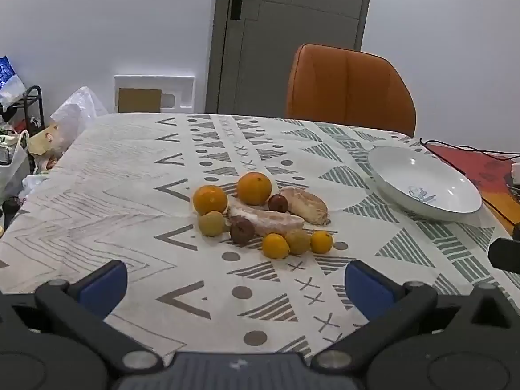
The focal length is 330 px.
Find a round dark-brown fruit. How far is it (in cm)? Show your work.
Location: (242, 232)
Opposite edges: (242, 217), (242, 245)
Size in the image = 245 − 217 = 28 px
Actual size ≈ 2.8 cm
Distance = focal length × actual size / size in the image = 330 × 2.8 / 28 = 33.0 cm
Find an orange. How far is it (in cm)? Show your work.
Location: (254, 185)
Opposite edges: (236, 188), (271, 188)
Size in the image = 271 − 236 = 35 px
Actual size ≈ 4.2 cm
Distance = focal length × actual size / size in the image = 330 × 4.2 / 35 = 39.6 cm
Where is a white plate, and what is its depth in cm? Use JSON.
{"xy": [418, 181], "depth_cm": 50.3}
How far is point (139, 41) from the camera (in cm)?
161.5
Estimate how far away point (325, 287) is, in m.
0.29
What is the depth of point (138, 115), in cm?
63.0
